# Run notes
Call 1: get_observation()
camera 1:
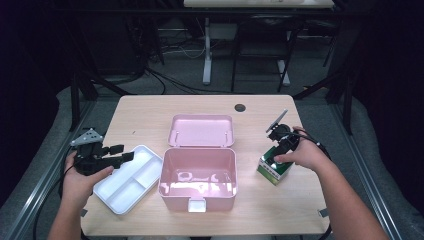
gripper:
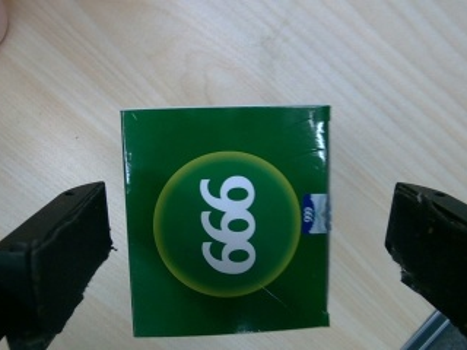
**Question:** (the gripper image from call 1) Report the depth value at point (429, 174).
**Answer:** 0.20 m

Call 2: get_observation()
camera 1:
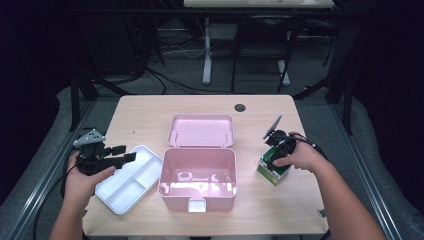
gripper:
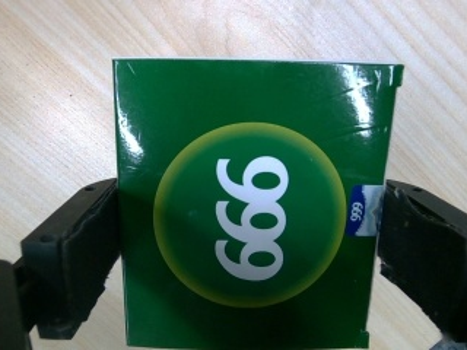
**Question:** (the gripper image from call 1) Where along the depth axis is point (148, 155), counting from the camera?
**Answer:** 0.11 m

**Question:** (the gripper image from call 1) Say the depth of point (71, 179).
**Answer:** 0.18 m

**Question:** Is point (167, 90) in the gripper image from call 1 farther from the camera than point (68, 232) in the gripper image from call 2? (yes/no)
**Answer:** yes

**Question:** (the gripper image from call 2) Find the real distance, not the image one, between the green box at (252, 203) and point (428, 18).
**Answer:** 0.14 m

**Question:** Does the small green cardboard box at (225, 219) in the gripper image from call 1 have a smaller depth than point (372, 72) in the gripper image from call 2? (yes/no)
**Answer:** no

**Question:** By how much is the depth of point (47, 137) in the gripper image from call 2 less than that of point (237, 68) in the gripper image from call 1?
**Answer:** 0.03 m

